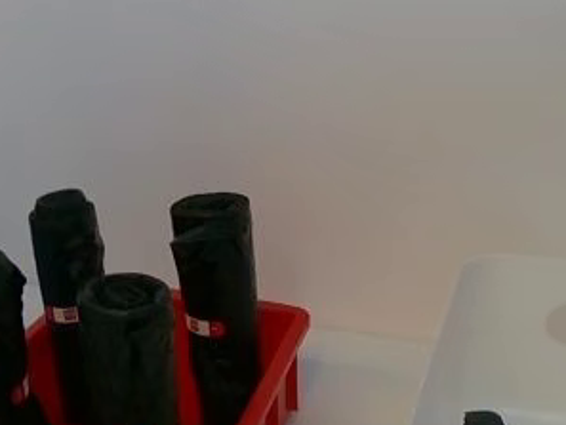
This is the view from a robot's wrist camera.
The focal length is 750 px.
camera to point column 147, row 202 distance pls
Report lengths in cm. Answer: Point column 147, row 202 has a depth from the camera of 63.1 centimetres.
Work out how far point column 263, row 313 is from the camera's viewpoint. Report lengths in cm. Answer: Seen from the camera, point column 263, row 313 lies at a depth of 52.2 centimetres.
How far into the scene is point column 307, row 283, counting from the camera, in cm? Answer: From the lens, point column 307, row 283 is about 61.5 centimetres away.
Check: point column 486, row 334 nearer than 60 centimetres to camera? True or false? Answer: True.
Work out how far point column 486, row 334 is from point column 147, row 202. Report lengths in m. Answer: The segment joining point column 486, row 334 and point column 147, row 202 has a length of 0.298 metres.
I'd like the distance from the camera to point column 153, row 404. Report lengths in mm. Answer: From the viewpoint of this photo, point column 153, row 404 is 348 millimetres away.
